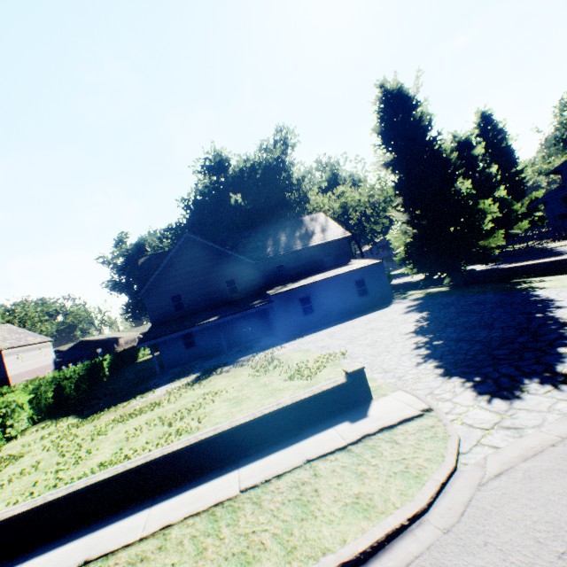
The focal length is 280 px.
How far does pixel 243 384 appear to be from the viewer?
12617 millimetres

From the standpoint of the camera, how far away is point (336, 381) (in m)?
7.18

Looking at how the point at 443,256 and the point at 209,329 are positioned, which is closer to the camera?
the point at 443,256

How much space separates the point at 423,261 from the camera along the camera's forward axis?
20.4 meters

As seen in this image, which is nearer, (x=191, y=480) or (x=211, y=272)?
(x=191, y=480)

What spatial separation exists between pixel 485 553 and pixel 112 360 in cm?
3817

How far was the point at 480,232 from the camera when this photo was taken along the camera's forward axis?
17.5m

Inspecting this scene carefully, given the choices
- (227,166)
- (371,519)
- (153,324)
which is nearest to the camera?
(371,519)

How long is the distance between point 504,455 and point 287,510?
134 inches

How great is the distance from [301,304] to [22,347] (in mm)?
40759

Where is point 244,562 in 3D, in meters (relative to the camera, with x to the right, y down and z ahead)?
(-0.52, 3.70, 3.76)

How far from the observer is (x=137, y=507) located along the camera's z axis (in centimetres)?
572

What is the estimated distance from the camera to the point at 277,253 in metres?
27.7

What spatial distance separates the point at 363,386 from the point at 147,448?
6.86 metres

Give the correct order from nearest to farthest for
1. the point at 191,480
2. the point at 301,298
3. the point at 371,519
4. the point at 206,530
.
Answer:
the point at 371,519 < the point at 206,530 < the point at 191,480 < the point at 301,298

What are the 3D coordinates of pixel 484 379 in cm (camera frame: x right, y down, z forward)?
(464, 222, 655)

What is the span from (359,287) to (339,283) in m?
1.91

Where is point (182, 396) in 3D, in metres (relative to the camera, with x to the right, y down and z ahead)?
(-4.86, 5.46, 13.70)

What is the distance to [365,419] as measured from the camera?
6359 millimetres

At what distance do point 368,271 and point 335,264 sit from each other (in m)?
5.27

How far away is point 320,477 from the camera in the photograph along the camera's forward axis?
4.92 metres

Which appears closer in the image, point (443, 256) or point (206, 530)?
point (206, 530)

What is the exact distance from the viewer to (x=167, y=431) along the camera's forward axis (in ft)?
31.1
